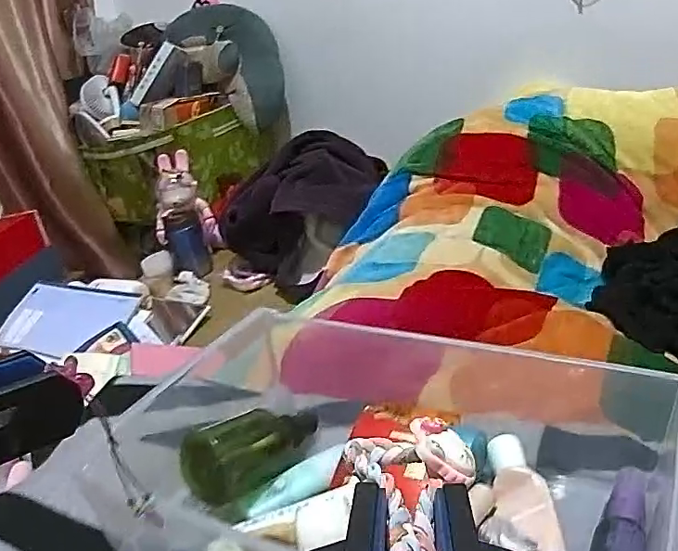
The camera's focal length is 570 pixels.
Prompt: How distant is the spot at (336, 372) from the spot at (613, 351)?
a: 300 mm
b: 474 mm
c: 190 mm
Response: a

Prompt: what's the real distance the spot at (235, 304) to the spot at (191, 52)
a: 1949 mm
b: 1161 mm
Response: b

Prompt: which is nearer, the spot at (613, 351) or the spot at (191, 52)
a: the spot at (191, 52)
b: the spot at (613, 351)
Response: b

Prompt: What's the distance from my viewpoint to the spot at (235, 304)?
a: 566 mm
b: 1099 mm
Response: b

